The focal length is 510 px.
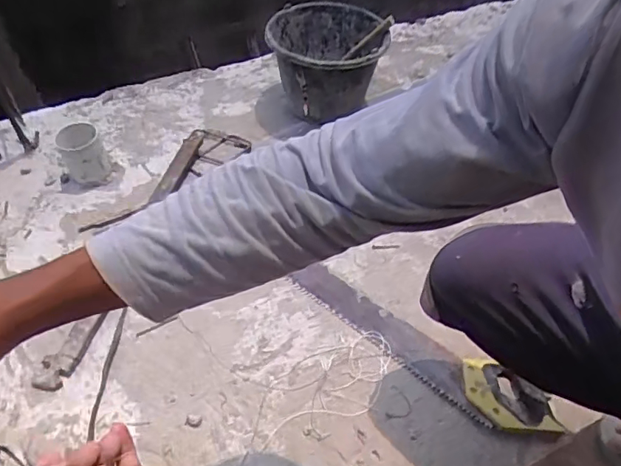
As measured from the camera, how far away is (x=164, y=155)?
118.2 centimetres

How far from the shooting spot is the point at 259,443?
2.545 feet

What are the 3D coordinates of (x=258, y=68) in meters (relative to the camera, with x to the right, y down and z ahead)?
(-0.145, -0.461, 1.419)

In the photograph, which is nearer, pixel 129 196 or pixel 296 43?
pixel 129 196

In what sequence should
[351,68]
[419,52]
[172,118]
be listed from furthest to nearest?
[419,52] > [172,118] > [351,68]

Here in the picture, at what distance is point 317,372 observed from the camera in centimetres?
84.5

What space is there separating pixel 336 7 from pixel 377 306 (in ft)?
2.49

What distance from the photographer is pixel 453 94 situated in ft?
1.00

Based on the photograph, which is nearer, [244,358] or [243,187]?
[243,187]

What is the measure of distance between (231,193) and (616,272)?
0.25 m

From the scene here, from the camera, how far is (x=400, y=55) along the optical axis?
144.9cm

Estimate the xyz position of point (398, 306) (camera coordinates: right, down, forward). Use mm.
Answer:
(158, 133, 924)

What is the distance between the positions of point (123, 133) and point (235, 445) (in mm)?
809

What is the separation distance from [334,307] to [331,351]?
8.5 centimetres

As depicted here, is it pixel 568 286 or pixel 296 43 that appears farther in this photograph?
pixel 296 43

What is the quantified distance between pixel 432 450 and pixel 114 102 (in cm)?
108.5

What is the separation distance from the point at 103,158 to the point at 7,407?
0.53 meters

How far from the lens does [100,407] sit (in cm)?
80.3

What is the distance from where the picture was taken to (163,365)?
83.9cm

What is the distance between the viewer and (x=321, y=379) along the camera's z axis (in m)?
0.83

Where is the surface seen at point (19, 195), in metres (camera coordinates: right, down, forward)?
(-0.622, -0.081, 1.081)

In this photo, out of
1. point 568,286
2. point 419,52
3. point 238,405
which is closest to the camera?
point 568,286

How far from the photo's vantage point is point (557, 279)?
0.53 metres
